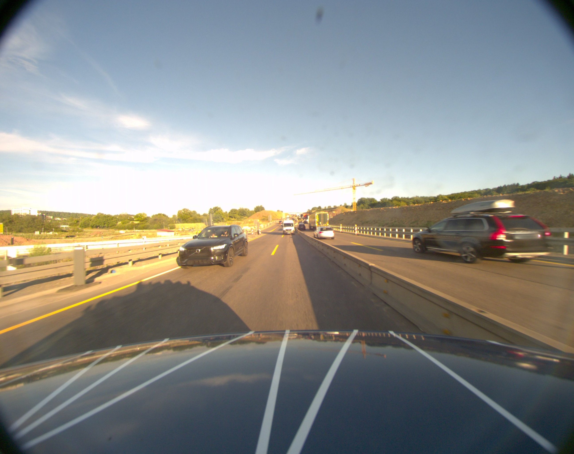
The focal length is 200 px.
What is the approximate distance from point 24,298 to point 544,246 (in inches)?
528

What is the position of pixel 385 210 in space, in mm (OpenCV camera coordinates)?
(22117, -4287, 45564)

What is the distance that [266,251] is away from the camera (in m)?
13.9

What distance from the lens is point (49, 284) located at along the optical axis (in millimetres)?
6611

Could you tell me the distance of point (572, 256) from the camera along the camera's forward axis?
16.2ft

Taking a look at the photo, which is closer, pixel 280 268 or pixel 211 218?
pixel 280 268

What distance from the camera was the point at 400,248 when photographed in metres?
13.5

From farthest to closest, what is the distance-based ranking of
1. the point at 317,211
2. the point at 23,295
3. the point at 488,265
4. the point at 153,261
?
the point at 317,211
the point at 153,261
the point at 488,265
the point at 23,295

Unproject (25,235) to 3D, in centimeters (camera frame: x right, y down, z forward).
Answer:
(-8227, 193, 6320)

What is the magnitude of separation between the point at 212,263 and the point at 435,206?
33.3 metres

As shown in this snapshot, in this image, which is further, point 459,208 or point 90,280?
point 459,208

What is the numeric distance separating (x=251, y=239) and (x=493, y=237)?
2319 centimetres

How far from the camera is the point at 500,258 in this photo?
607 centimetres

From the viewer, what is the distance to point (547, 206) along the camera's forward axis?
5434 mm

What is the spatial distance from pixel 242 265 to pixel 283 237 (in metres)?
19.3

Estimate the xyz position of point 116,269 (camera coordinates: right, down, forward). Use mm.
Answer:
(-7764, 1806, 9113)

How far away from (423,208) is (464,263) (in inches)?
1093

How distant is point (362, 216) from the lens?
53754 millimetres

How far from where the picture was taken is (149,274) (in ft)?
26.0

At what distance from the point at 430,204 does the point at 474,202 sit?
25.8 feet

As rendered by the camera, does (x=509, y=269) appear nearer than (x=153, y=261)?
Yes

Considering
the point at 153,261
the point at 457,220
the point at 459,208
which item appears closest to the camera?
the point at 153,261

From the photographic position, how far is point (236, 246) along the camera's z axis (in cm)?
902
